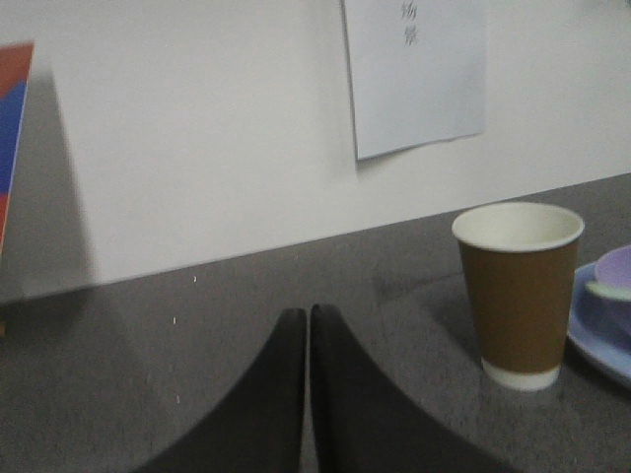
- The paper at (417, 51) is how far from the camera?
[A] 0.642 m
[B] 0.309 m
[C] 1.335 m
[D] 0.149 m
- [A]
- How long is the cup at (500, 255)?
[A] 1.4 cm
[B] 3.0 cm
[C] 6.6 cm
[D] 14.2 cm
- [D]
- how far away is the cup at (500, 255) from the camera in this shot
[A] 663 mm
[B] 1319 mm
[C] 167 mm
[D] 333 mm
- [D]
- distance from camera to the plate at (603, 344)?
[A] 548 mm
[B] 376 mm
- [B]
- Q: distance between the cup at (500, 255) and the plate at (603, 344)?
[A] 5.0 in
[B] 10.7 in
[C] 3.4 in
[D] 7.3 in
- [A]
